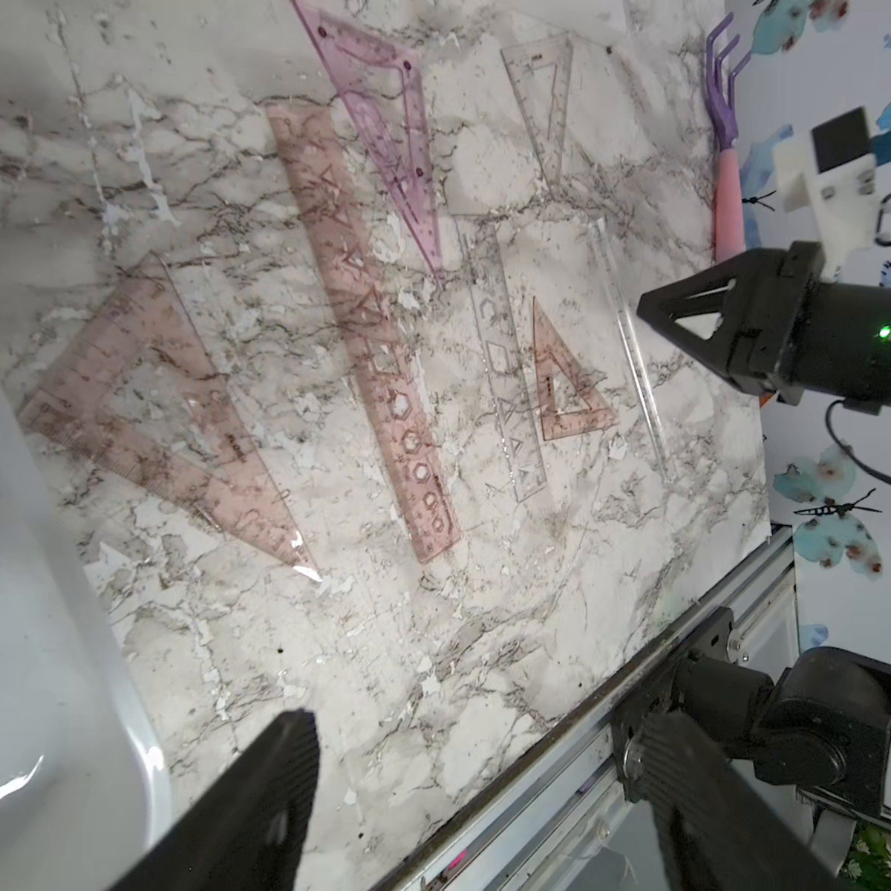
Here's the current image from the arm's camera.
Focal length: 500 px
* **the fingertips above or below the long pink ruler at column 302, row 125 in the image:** Below.
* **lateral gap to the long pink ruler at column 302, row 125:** Left: 3.1 in.
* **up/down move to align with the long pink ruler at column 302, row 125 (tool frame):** Up: 4.4 in.
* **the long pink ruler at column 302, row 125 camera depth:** 8.8 in.
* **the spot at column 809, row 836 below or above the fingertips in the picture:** Below.
